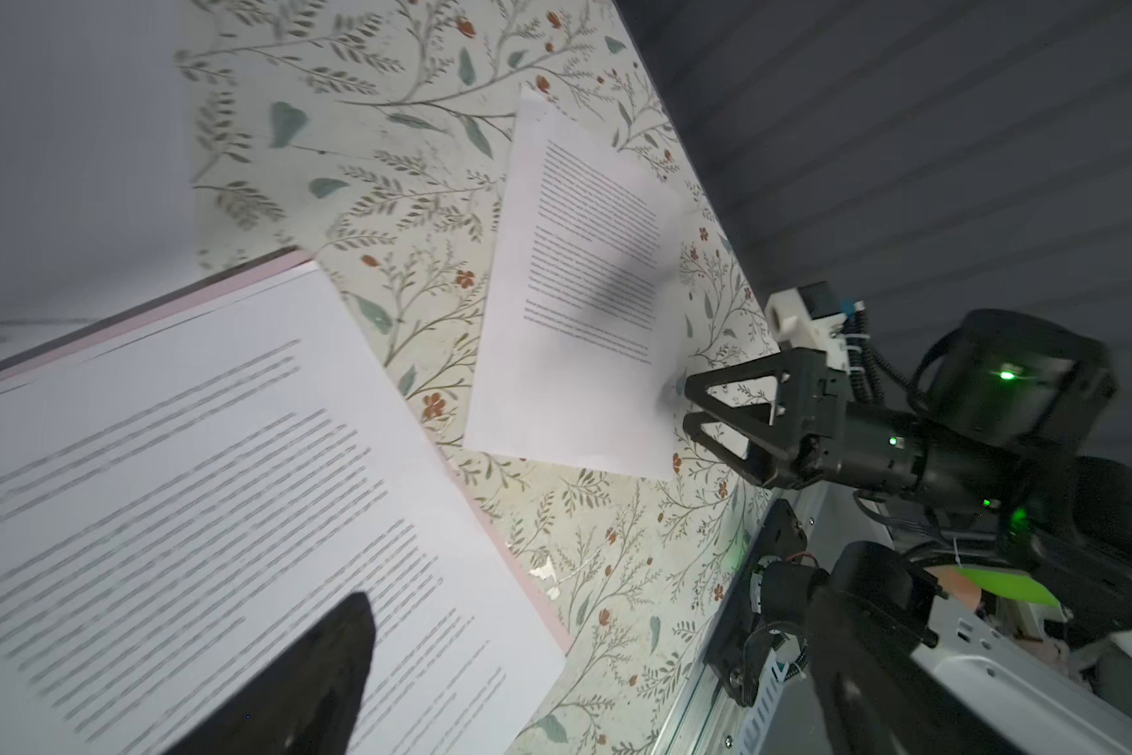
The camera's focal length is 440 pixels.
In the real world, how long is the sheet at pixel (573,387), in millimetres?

291 mm

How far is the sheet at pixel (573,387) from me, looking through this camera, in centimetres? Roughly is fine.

37 cm

